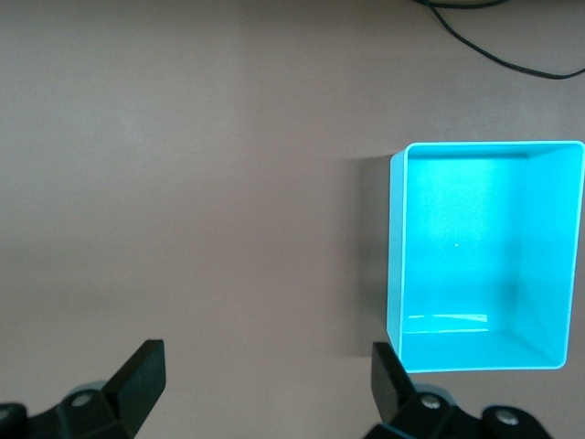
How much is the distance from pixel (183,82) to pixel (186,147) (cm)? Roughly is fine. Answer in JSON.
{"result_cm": 10}
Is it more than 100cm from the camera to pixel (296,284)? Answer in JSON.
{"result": false}
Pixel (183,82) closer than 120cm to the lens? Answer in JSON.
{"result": true}
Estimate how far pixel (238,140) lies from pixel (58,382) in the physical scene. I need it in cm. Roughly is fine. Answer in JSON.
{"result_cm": 51}
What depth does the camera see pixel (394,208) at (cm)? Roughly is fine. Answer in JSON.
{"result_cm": 53}
